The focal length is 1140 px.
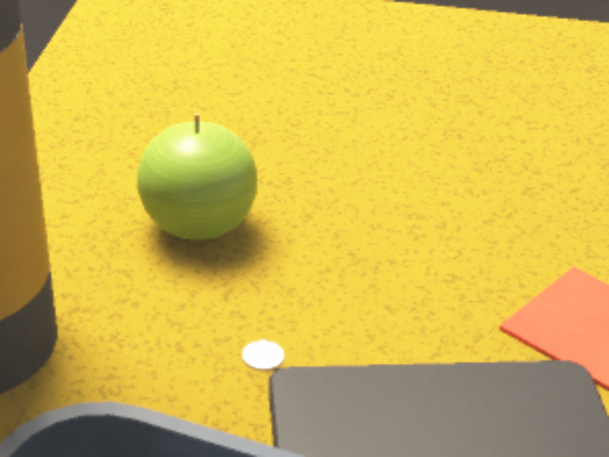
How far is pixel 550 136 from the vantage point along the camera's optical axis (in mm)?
700

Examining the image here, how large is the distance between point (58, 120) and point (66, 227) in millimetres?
111

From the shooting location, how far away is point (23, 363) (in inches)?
19.55

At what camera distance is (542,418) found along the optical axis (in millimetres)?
487

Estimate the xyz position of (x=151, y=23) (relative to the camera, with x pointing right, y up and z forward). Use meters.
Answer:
(-0.106, 0.141, 0.799)

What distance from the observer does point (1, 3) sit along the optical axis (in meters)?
0.414

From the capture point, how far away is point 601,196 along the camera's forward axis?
649 mm

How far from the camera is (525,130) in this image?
705 mm

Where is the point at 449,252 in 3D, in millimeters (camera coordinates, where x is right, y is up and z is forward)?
(76, -13, 598)

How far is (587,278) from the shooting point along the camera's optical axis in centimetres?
57.9

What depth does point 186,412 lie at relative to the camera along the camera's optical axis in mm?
491
